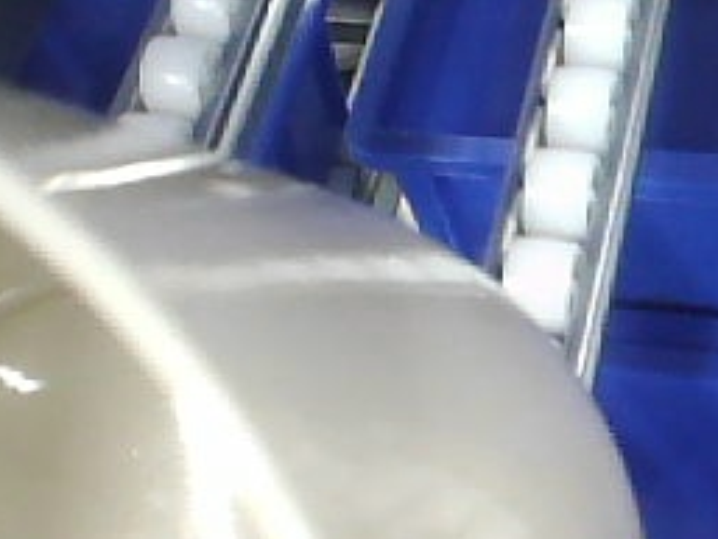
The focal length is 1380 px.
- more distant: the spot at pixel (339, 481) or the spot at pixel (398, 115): The spot at pixel (398, 115).
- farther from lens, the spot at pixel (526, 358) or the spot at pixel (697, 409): The spot at pixel (697, 409).
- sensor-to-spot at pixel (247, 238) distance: 10 cm.
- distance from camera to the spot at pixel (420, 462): 9 cm.
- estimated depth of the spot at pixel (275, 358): 8 cm.
